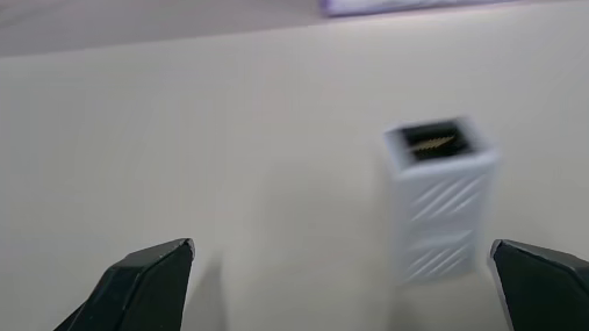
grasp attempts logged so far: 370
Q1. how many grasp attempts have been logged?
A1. 370 grasp attempts have been logged so far.

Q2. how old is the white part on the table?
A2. can't tell from a photo

Q3. From this photo, how wide is the white coupler @ x=439, y=200, in cm? Leave out the unit.
A3. 2.0

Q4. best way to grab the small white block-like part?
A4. grip its ridged sides gently

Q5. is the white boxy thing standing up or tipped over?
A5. standing upright

